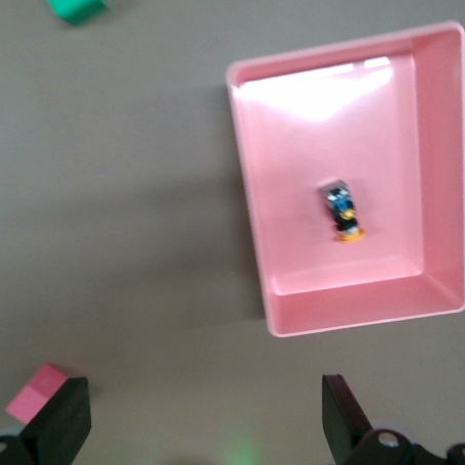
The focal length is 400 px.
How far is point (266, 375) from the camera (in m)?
0.63
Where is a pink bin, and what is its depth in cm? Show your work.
Pixel: (367, 112)
Edge pixels: (343, 43), (389, 321)
Apparent size = sqrt((389 - 343)**2 + (321 - 43)**2) = 282 px
True size ~ 32.6 cm
Depth = focal length * true size / apparent size = 400 * 32.6 / 282 = 46.2 cm
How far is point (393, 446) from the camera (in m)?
0.10
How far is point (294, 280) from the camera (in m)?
0.58
